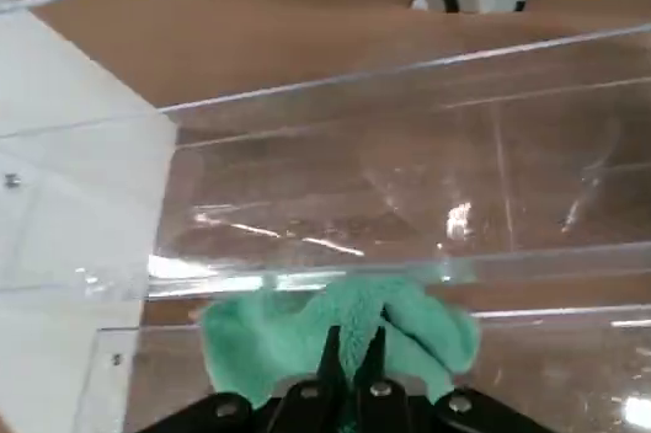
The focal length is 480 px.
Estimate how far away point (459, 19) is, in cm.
33.1
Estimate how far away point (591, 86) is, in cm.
29.4
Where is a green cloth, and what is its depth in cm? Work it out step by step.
Location: (263, 337)
Edge pixels: (204, 344), (478, 336)
Size in pixels = sqrt((478 - 204)^2 + (344 - 336)^2) = 274 px
True size: about 9.2 cm
Depth = focal length * true size / size in pixels = 480 * 9.2 / 274 = 16.1 cm
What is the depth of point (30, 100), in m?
0.253
